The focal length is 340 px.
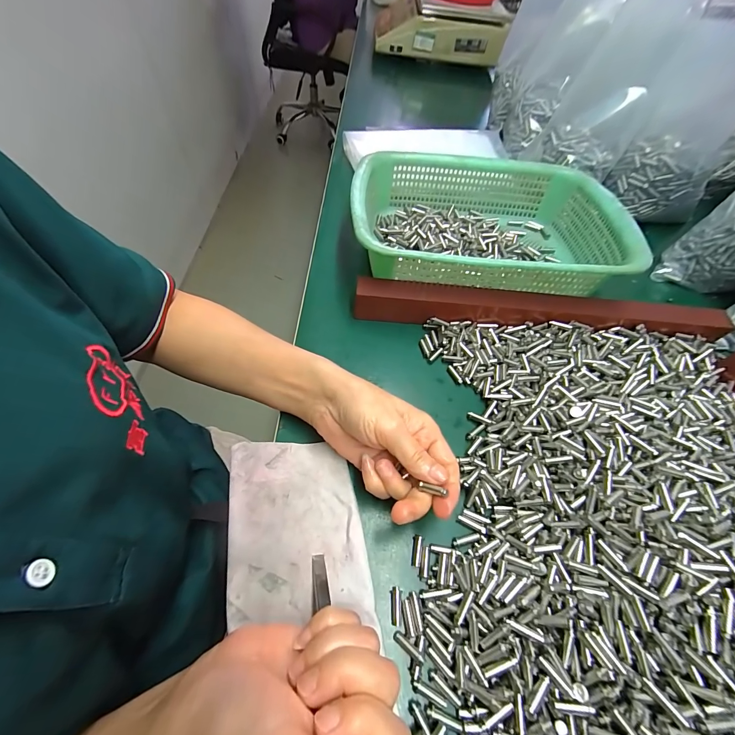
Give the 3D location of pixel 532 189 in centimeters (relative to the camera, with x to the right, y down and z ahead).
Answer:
(22.2, -24.0, 45.3)

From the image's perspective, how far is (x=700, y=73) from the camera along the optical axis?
0.411 m

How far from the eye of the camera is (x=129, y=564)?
18.8cm

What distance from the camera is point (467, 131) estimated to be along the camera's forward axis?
0.588m

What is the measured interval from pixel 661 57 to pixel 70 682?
2.468 feet

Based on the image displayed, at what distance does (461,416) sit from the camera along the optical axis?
12.09 inches

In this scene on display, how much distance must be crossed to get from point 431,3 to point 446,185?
72.5 centimetres

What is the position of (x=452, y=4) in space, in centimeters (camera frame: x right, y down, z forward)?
(20.5, -87.7, 81.1)

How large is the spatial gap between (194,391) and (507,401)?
1.525 ft

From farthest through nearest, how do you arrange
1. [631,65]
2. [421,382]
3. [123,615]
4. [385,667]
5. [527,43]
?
[527,43], [631,65], [421,382], [123,615], [385,667]

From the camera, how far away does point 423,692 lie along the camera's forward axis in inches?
7.68

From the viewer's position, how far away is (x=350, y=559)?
23.0 cm

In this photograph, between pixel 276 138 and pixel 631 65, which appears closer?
pixel 631 65

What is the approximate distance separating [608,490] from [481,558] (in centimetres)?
10.9

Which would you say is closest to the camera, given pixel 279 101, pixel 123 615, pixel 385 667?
pixel 385 667

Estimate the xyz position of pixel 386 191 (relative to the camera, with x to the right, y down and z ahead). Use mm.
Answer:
(27, -241, 461)

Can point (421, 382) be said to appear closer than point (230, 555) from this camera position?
No

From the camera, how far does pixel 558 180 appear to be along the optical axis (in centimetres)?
44.0

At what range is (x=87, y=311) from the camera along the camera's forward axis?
20.6 centimetres

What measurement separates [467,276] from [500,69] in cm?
60.6

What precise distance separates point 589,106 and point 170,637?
751 millimetres

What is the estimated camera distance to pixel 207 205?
155.9 centimetres
